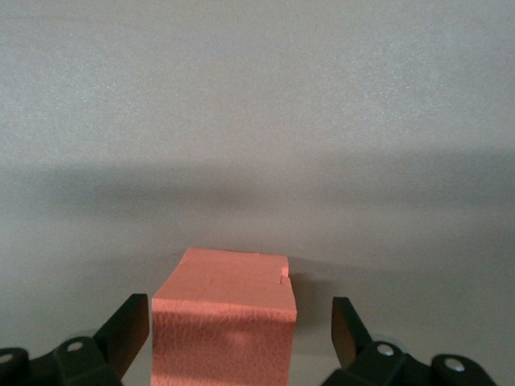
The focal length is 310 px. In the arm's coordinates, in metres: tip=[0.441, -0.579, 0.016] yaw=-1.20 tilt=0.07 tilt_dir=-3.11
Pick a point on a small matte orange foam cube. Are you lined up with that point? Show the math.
Small matte orange foam cube: at (224, 311)
Where the gripper would land: (240, 314)
Gap right in the picture ≈ -0.002 m
Gap up in the picture ≈ 0.025 m
Picture right, in the arm's axes = (cos(yaw), sin(yaw)) = (cos(-1.20), sin(-1.20)) = (0.362, -0.932)
Picture up, in the arm's axes = (-sin(yaw), cos(yaw)) = (0.932, 0.362)
Move = gap right · picture right + gap up · picture up = -0.002 · (0.362, -0.932) + 0.025 · (0.932, 0.362) = (0.023, 0.011) m
New position = tip + move = (0.441, -0.579) + (0.023, 0.011) = (0.464, -0.568) m
Distance to move = √(0.023² + 0.011²) = 0.025 m
Lined up (within 0.02 m)? 0.025 ≥ 0.02, so no
